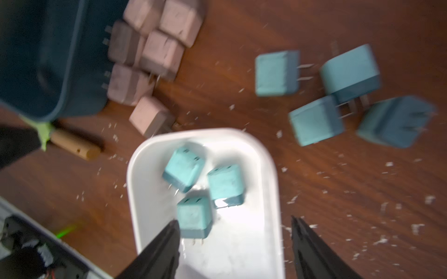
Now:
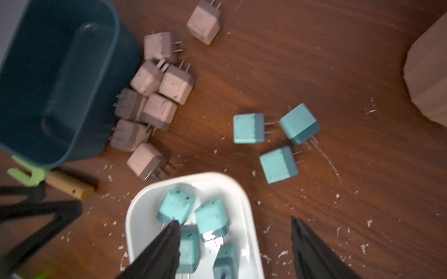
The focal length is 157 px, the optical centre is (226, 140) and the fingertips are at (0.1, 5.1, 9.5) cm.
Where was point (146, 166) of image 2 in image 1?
[151, 123]
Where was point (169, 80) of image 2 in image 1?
[171, 9]
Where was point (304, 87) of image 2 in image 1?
[358, 14]
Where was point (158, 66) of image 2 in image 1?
out of view
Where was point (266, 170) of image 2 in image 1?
[298, 129]
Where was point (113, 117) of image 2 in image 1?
[108, 61]
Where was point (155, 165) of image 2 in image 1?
[161, 122]
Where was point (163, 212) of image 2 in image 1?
[169, 171]
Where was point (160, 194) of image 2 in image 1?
[165, 152]
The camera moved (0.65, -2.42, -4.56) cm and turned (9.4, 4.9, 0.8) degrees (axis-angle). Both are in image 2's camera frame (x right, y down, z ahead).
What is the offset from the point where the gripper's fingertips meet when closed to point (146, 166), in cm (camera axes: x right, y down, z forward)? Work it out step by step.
Match in image 1: (151, 123)
Lens distortion: small, but non-square pixels can throw off triangulation
Depth ≈ 24.7 cm
Right of the camera ≈ -12.5 cm
Down from the camera ≈ 3.8 cm
From the fingertips = (right, down, depth) − fingertips = (-12.5, 3.8, 24.7) − (0.1, 5.1, 9.5) = (-12.6, -1.3, 15.2) cm
Between the fingers? no
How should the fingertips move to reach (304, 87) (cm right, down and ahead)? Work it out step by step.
Match in image 1: (358, 14)
Lens distortion: small
Corrected for the turn = (358, 14) rotated by (-9.4, -4.9, -0.8) degrees = (324, 56)
Disparity in y = 56 − 87 = -31 px
Pixels from centre = 56 − 140 = -84 px
Depth = (focal length × move down − pixels from centre × move ahead) / disparity = (157 × (-2.42) − (-84) × (-4.56)) / (-31) = (-379.94 − 383.04) / (-31) = -762.98 / (-31) = 24.6 cm
Right of the camera ≈ 12.2 cm
Down from the camera ≈ -7.7 cm
From the fingertips = (right, down, depth) − fingertips = (12.2, -7.7, 24.6) − (0.1, 5.1, 9.5) = (12.1, -12.8, 15.1) cm
Between the fingers? no
